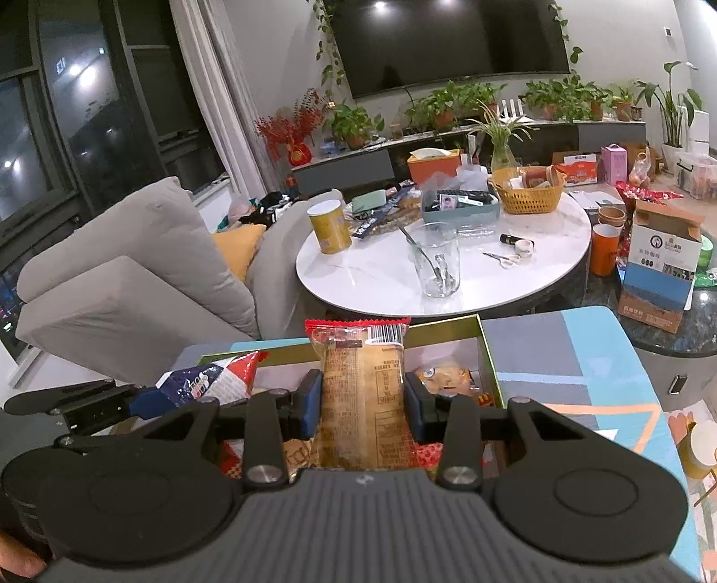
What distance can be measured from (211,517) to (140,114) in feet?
6.604

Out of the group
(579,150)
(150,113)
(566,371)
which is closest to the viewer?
(566,371)

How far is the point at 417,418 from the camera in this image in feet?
0.309

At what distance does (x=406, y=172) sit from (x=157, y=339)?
6.533 feet

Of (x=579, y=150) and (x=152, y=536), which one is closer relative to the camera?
(x=152, y=536)

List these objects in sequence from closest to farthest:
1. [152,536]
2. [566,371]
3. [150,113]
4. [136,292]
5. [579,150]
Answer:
[152,536] < [566,371] < [136,292] < [150,113] < [579,150]

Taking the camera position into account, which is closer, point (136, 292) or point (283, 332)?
point (136, 292)

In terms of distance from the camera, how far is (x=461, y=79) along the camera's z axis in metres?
1.824

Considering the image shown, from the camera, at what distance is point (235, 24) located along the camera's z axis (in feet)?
5.627

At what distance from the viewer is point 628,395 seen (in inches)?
8.35

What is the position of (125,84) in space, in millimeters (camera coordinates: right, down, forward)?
(-1303, -1159, 1177)

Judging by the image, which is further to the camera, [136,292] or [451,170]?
[451,170]

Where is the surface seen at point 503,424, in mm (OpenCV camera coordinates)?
(38, 35, 81)

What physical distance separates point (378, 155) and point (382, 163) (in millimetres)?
56

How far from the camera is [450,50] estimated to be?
5.625 feet

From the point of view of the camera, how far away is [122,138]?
4.128ft

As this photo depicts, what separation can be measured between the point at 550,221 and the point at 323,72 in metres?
1.993

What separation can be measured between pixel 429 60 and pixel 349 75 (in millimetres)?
553

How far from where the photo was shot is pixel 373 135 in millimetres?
2079

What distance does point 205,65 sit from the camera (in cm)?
159.2

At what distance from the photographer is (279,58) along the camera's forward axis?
1.881 m

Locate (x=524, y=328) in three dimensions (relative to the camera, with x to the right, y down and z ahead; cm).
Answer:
(16.9, 3.3, 32.1)

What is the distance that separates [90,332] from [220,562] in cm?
61.8
